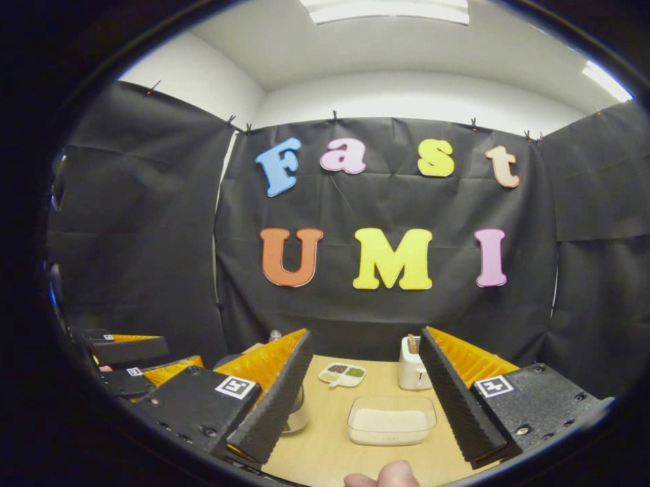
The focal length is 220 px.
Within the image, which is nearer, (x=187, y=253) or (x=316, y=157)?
(x=187, y=253)

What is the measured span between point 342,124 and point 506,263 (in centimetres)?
123.8

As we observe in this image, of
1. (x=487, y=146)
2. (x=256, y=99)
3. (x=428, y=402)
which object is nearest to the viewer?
(x=428, y=402)

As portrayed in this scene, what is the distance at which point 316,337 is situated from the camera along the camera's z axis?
0.949 metres

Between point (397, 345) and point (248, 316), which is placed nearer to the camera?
point (397, 345)

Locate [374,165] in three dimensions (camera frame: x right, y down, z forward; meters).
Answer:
(0.240, -0.454, 1.021)

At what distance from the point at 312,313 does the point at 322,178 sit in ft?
2.469

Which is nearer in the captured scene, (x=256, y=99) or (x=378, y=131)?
(x=378, y=131)

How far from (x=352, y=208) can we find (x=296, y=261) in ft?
1.290

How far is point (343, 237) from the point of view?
101.3cm

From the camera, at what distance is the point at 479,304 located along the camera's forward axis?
0.789m

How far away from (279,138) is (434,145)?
0.883 meters

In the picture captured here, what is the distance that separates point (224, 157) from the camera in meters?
1.012

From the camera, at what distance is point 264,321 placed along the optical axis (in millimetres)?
1011

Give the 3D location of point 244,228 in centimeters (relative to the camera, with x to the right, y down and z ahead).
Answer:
(-42.3, -8.6, 107.6)

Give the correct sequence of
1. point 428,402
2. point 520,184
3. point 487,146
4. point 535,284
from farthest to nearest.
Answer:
point 487,146 > point 520,184 > point 535,284 > point 428,402

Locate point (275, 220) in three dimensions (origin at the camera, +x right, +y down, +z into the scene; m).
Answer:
(-0.257, -0.130, 1.088)

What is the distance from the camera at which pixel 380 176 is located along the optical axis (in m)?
1.007

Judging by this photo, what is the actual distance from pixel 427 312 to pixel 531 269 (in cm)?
63.4

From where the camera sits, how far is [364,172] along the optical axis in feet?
3.373

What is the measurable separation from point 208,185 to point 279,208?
416 mm

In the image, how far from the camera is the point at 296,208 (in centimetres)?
108.1

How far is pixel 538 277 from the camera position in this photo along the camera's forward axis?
2.284ft
